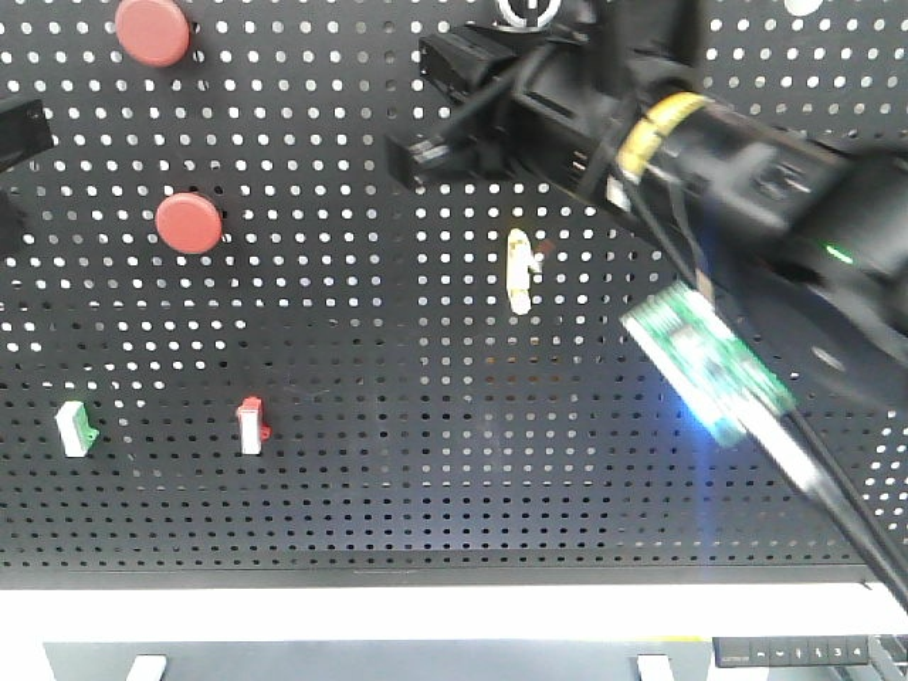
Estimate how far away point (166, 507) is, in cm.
55.7
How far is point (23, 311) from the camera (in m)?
0.474
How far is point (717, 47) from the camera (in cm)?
41.2
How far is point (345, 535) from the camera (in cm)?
57.1
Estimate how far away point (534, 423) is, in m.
0.522
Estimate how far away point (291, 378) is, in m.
0.505
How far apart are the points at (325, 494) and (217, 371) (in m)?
0.131
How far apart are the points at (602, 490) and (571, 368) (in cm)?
11.5
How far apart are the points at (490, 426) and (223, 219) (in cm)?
23.9
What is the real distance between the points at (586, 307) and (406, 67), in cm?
19.7
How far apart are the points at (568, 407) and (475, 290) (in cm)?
11.6
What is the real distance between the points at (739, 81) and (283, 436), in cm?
39.2
